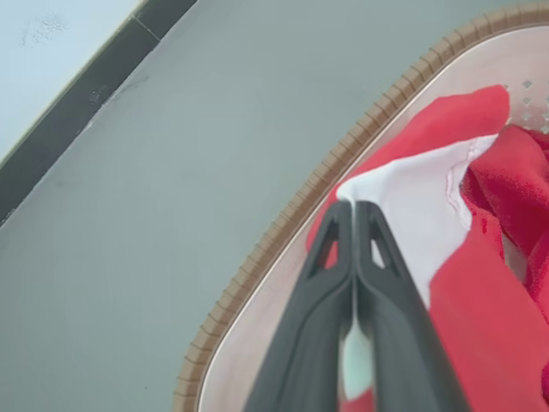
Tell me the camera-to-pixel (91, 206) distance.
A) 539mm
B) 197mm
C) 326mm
A
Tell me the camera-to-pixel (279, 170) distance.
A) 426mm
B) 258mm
A
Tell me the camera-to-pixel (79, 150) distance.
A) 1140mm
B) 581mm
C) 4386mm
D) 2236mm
B
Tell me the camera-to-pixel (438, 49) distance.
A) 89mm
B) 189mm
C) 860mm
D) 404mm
B
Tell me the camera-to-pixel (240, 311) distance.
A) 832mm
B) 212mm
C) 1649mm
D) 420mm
B
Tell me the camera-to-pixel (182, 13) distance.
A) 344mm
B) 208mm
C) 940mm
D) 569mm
D
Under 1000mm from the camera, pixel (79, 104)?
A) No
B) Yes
B
